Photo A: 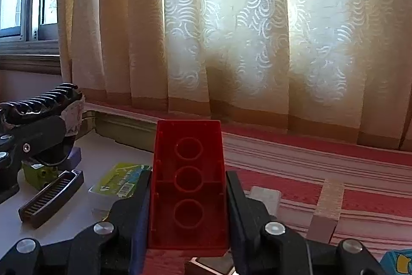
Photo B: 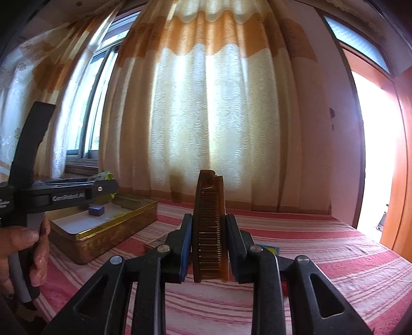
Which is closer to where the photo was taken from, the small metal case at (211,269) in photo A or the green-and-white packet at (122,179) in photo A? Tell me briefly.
The small metal case is nearer.

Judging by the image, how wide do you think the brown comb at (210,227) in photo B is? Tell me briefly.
Something like 23 millimetres.

